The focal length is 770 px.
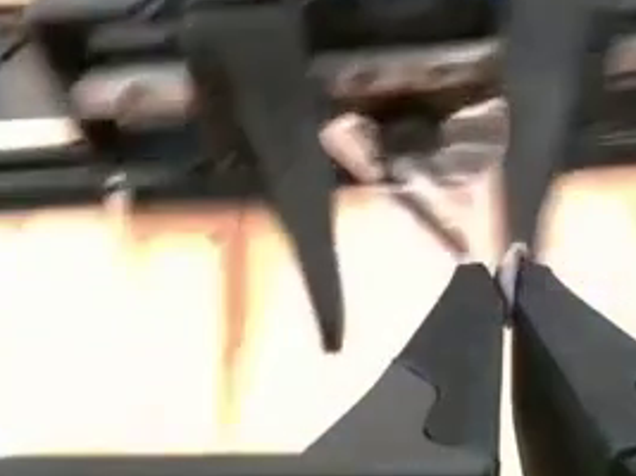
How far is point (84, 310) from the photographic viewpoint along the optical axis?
0.447 metres

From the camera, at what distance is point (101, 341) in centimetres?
42.1

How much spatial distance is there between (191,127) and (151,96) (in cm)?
1.2

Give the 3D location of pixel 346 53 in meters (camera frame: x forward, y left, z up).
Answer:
(0.198, -0.008, 0.048)

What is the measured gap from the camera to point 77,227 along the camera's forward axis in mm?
535

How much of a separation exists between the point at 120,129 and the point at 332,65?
2.31 inches

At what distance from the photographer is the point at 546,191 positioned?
0.155 metres

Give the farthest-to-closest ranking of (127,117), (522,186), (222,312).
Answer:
(222,312) > (127,117) > (522,186)

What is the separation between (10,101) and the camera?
220.8 centimetres

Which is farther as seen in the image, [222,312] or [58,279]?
[58,279]

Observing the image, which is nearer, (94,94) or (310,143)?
(310,143)

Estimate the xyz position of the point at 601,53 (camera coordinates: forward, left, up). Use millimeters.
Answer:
(179, -70, 45)

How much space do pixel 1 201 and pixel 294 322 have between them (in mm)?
257

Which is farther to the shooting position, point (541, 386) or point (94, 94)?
point (94, 94)

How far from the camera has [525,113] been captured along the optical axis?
0.166 m

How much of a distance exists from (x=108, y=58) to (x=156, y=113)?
0.018 meters

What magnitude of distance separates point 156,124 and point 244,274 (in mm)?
268

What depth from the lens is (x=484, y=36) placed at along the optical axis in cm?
19.4

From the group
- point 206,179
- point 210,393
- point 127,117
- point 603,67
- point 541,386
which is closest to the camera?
point 541,386

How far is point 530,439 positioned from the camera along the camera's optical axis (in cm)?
8.5

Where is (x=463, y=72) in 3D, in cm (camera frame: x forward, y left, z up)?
(19.6, -3.8, 4.3)

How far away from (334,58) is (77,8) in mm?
62

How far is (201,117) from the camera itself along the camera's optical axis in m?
0.191
